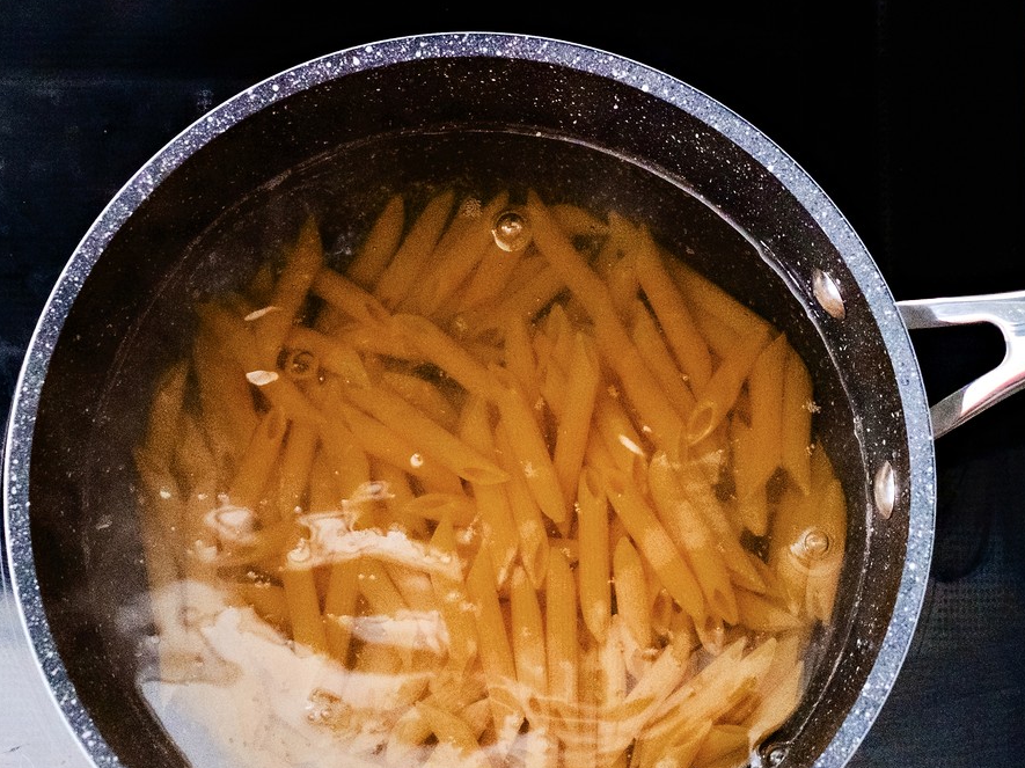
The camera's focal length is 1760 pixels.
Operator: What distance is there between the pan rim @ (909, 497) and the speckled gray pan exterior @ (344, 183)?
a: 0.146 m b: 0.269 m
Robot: a: 0.146 m
